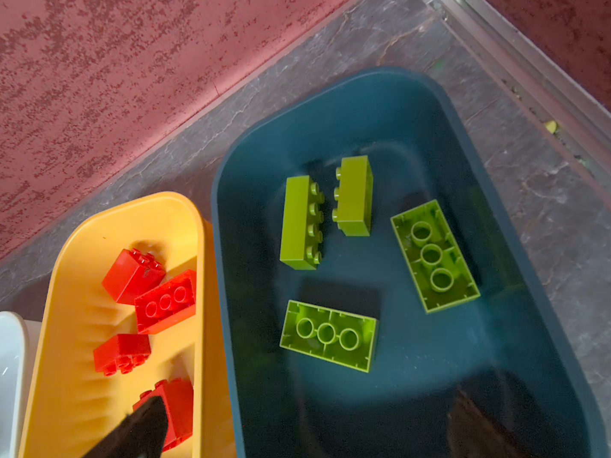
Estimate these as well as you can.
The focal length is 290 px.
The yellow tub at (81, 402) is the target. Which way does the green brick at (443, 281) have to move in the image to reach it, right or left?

left

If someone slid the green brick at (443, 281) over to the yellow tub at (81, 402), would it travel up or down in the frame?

down

